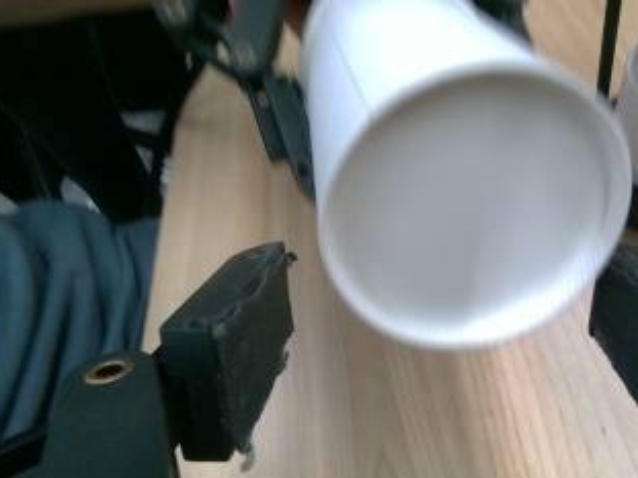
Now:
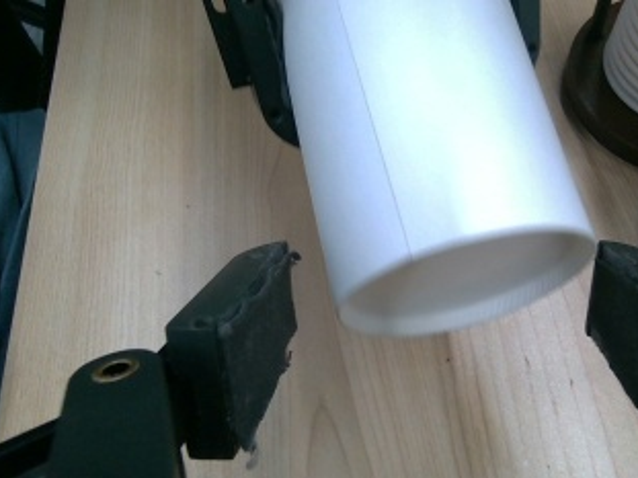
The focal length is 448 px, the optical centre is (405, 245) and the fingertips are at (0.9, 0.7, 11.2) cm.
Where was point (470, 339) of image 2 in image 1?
[509, 393]
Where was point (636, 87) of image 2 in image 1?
[635, 169]
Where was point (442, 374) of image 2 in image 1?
[485, 425]
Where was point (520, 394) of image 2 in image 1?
[556, 442]
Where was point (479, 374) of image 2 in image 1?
[518, 424]
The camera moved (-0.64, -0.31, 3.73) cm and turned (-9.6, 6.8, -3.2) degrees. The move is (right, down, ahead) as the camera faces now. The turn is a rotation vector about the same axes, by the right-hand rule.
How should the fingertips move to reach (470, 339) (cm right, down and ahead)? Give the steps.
Match in image 1: (509, 393)
Lens distortion: small
With the camera's turn undone = (509, 393) rotated by (9.6, -6.8, 3.2) degrees = (445, 315)
Parallax in x = 445 - 470 = -25 px
Pixels from centre = 445 - 405 = 40 px
Depth = (focal length * move right - pixels from centre * move ahead) / parallax = (448 * (-0.64) - 40 * 3.73) / (-25) = (-286.72 - 149.2) / (-25) = -435.92 / (-25) = 17.4 cm
Right of the camera = (x - centre x) * depth / focal length = (470 - 405) * 17.4 / 448 = 2.5 cm
Down from the camera = (y - centre y) * depth / focal length = (339 - 245) * 17.4 / 448 = 3.7 cm
From the fingertips = (right, down, depth) - fingertips = (2.5, 3.7, 17.4) - (0.9, 0.7, 11.2) = (1.6, 3.0, 6.2) cm
Is that point where the fingertips would close? no
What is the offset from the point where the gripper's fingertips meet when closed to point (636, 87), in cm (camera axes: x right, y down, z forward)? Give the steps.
Match in image 1: (635, 169)
Lens distortion: small
With the camera's turn undone = (635, 169) rotated by (9.6, -6.8, 3.2) degrees = (585, 107)
Parallax in x = 585 - 636 = -51 px
Pixels from centre = 585 - 405 = 180 px
Depth = (focal length * move right - pixels from centre * move ahead) / parallax = (448 * (-0.64) - 180 * 3.73) / (-51) = (-286.72 - 671.4) / (-51) = -958.12 / (-51) = 18.8 cm
Right of the camera = (x - centre x) * depth / focal length = (636 - 405) * 18.8 / 448 = 9.7 cm
Down from the camera = (y - centre y) * depth / focal length = (87 - 245) * 18.8 / 448 = -6.6 cm
From the fingertips = (right, down, depth) - fingertips = (9.7, -6.6, 18.8) - (0.9, 0.7, 11.2) = (8.8, -7.3, 7.6) cm
Is that point where the fingertips would close? no
